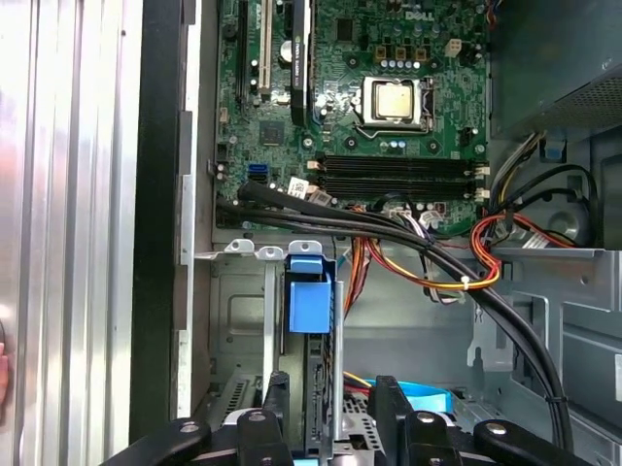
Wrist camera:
Q: Is it the point at x=96, y=153 or the disk located at x=308, y=309 that's closer to the camera?
A: the disk located at x=308, y=309
Q: Camera-to-point at x=118, y=133 range? Answer in m.
A: approximately 0.352m
Q: Does the point at x=435, y=385 fall at a range of less than 0.3m from the camera? (Y/N)
A: N
Q: Find the distance between the point at x=363, y=329 and the camera. Answer in m.
A: approximately 0.358m
Q: Work out whether the point at x=15, y=193 or the point at x=330, y=218 is the more distant one.
A: the point at x=15, y=193
